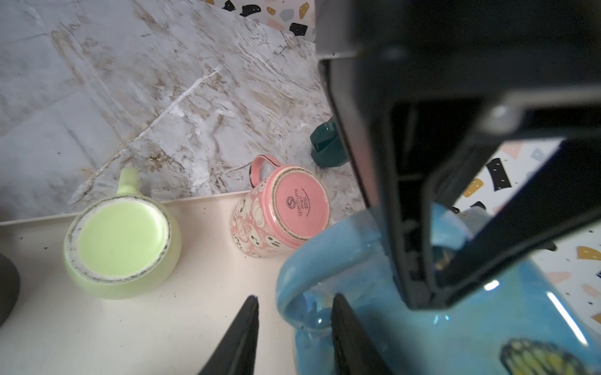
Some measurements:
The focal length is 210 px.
To push the pale green mug away from the gripper, which side of it should your hand go on, left or right, as seen from the camera?

Right

If the gripper moved right, as seen from its wrist camera, would that carry it toward the pale green mug?

No

